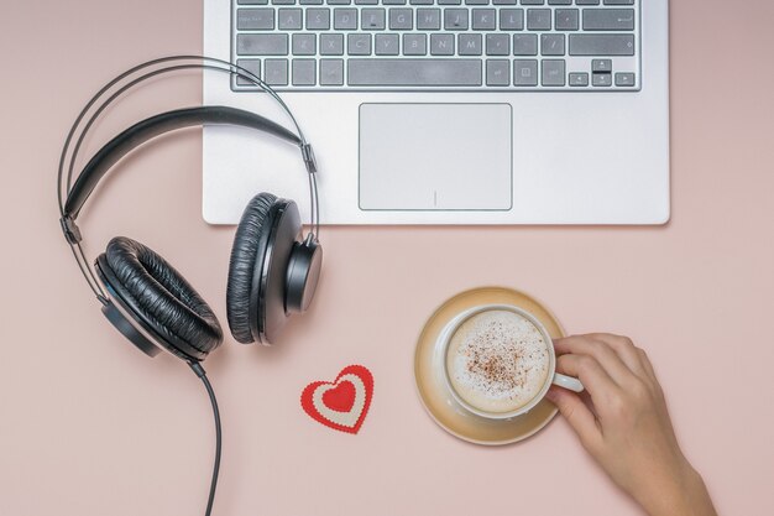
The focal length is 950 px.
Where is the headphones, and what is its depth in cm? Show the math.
Position in the image: (254, 251)
Edge pixels: (125, 73), (244, 343)
Apparent span = sqrt((244 - 125)**2 + (343 - 73)**2) = 295 px
Actual span ~ 19.4 cm
Distance = focal length * actual span / apparent span = 950 * 19.4 / 295 = 62.5 cm
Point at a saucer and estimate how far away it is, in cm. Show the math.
Position in the image: (440, 389)
Edge pixels: (469, 291), (480, 443)
Apparent span = sqrt((480 - 469)**2 + (443 - 291)**2) = 152 px
Actual span ~ 11.0 cm
Distance = focal length * actual span / apparent span = 950 * 11.0 / 152 = 68.8 cm
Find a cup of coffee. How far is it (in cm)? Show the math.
Position in the image: (500, 361)
Edge pixels: (444, 335), (580, 391)
Apparent span = sqrt((580 - 444)**2 + (391 - 335)**2) = 147 px
Actual span ~ 10.2 cm
Distance = focal length * actual span / apparent span = 950 * 10.2 / 147 = 65.9 cm
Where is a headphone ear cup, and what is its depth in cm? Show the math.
Position in the image: (247, 264)
Edge pixels: (236, 340), (260, 193)
Apparent span = sqrt((260 - 236)**2 + (340 - 193)**2) = 149 px
Actual span ~ 9.7 cm
Distance = focal length * actual span / apparent span = 950 * 9.7 / 149 = 61.8 cm
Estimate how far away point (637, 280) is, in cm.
70.1
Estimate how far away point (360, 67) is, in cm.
67.9
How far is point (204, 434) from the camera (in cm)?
69.7
